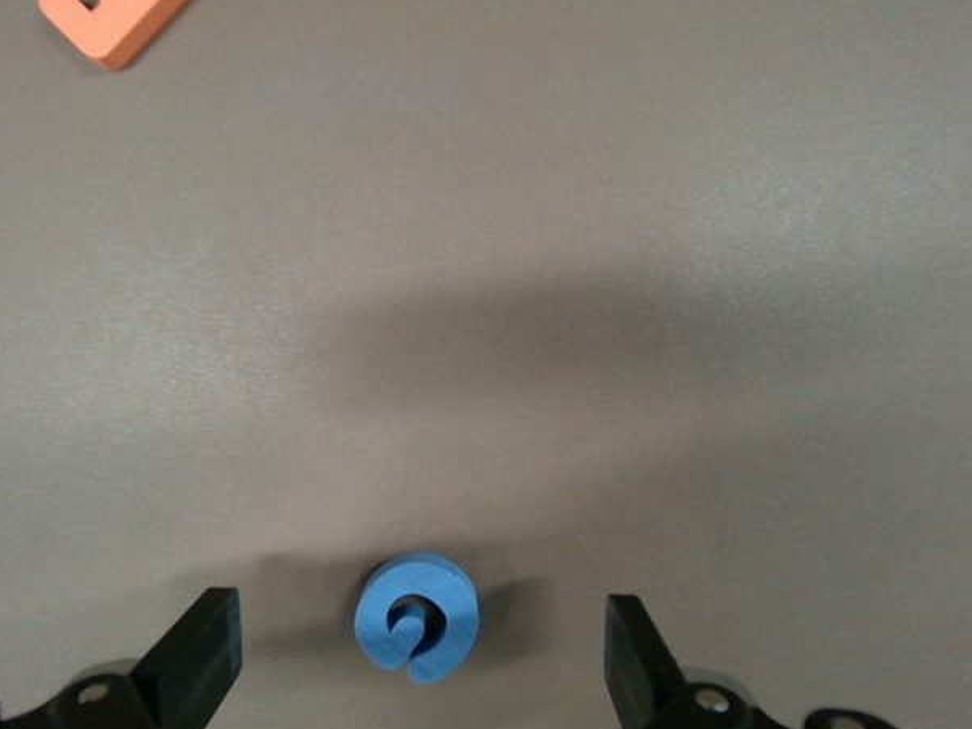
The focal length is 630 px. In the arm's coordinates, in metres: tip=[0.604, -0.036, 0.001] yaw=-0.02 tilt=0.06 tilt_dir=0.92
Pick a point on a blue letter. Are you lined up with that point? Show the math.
Blue letter: pixel (415, 615)
Going straight down, the gripper lands at: (423, 622)
Offset right in the image ~ -0.002 m
Offset up in the image ~ 0.002 m
Image right, in the arm's axes = (cos(yaw), sin(yaw)) = (cos(-0.02), sin(-0.02)) = (1.000, -0.020)
Image up, in the arm's axes = (-sin(yaw), cos(yaw)) = (0.020, 1.000)
Move = offset right * image right + offset up * image up = -0.002 * (1.000, -0.020) + 0.002 * (0.020, 1.000) = (-0.002, 0.002) m
New position = tip + move = (0.604, -0.036) + (-0.002, 0.002) = (0.602, -0.034) m
Length of the move = sqrt((-0.002)**2 + 0.002**2) = 0.003 m
Lined up (within 0.02 m)? 0.003 < 0.02, so yes
